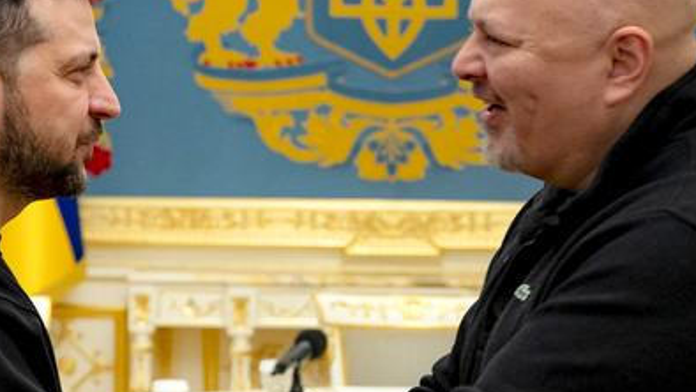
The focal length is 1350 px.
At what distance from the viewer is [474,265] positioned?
16.0 ft

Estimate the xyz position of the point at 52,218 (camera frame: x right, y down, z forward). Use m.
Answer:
(-1.01, 0.08, 4.58)

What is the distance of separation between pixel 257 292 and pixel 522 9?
3.36m

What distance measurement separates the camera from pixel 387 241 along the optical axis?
4885 millimetres

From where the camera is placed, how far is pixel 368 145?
4946mm

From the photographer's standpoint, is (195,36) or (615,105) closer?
(615,105)

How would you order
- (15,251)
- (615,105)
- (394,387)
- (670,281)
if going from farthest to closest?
1. (15,251)
2. (394,387)
3. (615,105)
4. (670,281)

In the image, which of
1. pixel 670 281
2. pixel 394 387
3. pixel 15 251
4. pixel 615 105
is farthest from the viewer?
pixel 15 251

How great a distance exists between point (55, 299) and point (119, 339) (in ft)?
0.89

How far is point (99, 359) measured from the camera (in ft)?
15.9

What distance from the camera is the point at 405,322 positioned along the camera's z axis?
3.86 metres

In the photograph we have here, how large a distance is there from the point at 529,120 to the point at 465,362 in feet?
1.05

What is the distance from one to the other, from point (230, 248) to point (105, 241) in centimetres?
45

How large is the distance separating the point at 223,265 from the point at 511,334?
345cm

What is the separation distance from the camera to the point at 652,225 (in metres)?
1.28

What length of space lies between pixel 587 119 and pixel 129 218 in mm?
3527

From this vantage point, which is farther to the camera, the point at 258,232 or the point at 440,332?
the point at 258,232

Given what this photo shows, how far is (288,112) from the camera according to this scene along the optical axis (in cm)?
494

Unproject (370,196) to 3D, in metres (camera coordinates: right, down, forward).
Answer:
(0.08, 0.00, 4.94)

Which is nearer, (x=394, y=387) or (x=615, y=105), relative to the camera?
(x=615, y=105)

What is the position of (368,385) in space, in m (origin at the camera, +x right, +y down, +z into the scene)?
(0.06, 0.56, 3.93)

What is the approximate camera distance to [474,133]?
16.2ft

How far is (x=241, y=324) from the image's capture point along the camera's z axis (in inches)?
187
